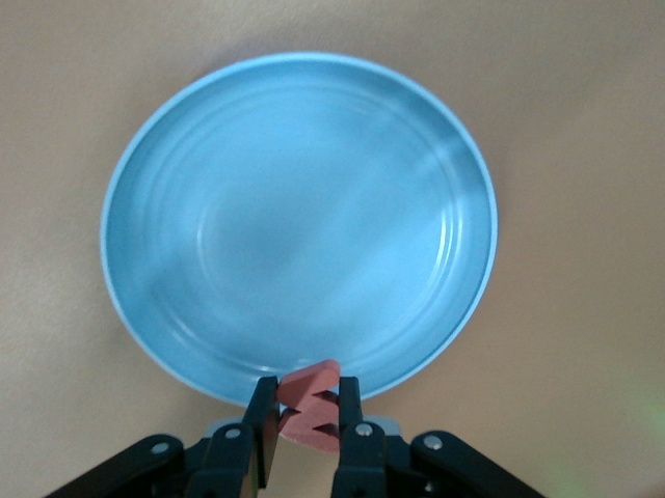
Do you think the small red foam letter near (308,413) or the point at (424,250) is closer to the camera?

That's the small red foam letter near (308,413).

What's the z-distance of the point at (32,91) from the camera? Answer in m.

Approximately 0.175 m.

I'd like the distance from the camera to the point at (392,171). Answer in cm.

About 20.8 cm from the camera.

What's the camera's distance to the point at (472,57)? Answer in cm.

Estimated at 19.4 cm.

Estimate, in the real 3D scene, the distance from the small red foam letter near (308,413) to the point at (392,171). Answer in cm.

Straight line: 12.4 cm.

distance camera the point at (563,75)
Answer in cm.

20.3 cm.

